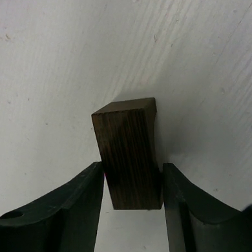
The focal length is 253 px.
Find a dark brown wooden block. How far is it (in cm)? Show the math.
Position in the image: (126, 150)
Edge pixels: (101, 157), (155, 153)
Apparent size = √((155 - 101)² + (157 - 153)²) = 54 px
Actual size ≈ 3.1 cm
Distance = focal length × actual size / apparent size = 253 × 3.1 / 54 = 14.5 cm
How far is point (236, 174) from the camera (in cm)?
16.0
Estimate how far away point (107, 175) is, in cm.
14.5
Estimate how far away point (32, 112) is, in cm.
18.0
